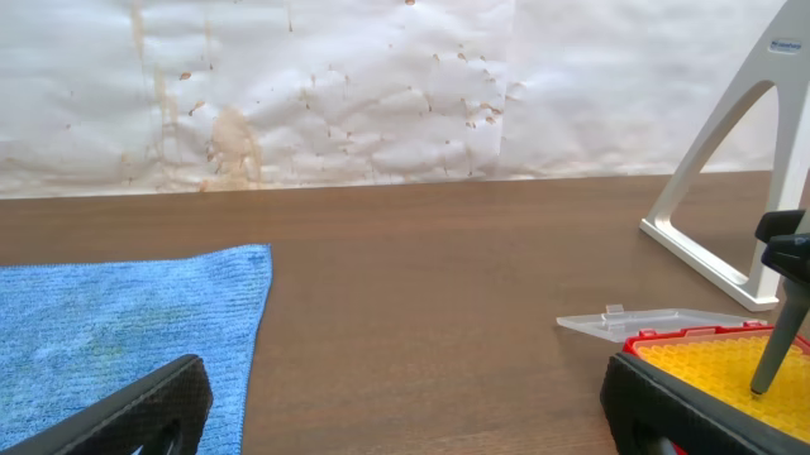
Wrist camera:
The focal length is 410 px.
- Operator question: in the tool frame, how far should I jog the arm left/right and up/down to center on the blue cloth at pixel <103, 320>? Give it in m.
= left by 0.266; down by 0.152
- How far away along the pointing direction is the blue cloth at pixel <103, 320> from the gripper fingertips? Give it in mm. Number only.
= 190
